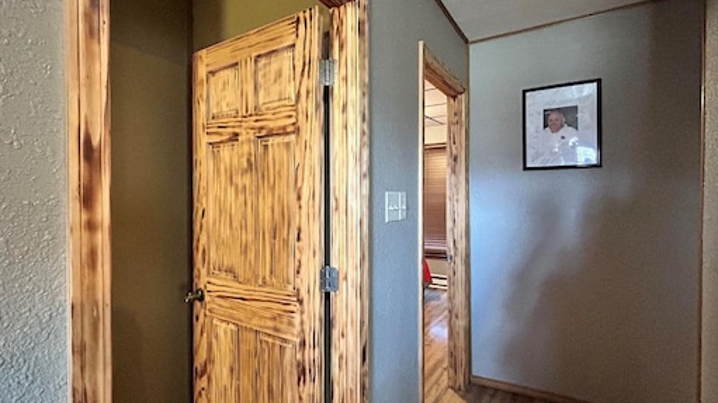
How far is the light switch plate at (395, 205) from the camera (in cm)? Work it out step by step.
Endpoints: (395, 191), (395, 221)
True span ≈ 13.3 cm
Apparent span = 221 - 191 = 30 px
Focal length ≈ 370 px
Depth = focal length * true span / apparent span = 370 * 13.3 / 30 = 164.0 cm
